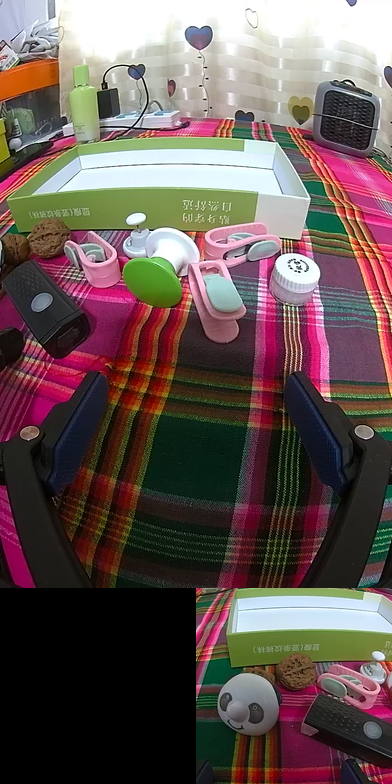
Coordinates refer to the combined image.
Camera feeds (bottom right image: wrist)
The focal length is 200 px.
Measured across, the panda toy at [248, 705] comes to 1.7 in.
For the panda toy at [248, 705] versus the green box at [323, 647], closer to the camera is the panda toy.
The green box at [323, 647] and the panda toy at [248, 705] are 3.7 in apart.
